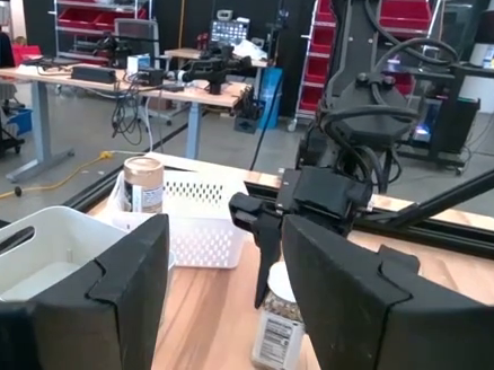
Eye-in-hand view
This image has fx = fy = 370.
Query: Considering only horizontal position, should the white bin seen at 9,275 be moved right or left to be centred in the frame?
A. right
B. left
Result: A.
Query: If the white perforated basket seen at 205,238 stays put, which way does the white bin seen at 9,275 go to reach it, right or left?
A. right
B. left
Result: A.
